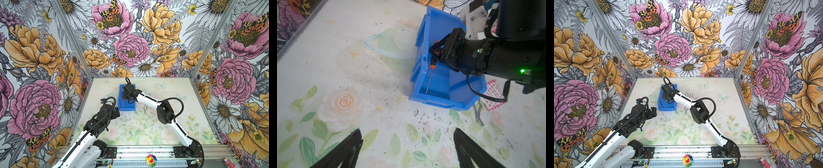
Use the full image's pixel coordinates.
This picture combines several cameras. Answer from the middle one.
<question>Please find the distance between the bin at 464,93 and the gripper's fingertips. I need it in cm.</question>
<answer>22.3 cm.</answer>
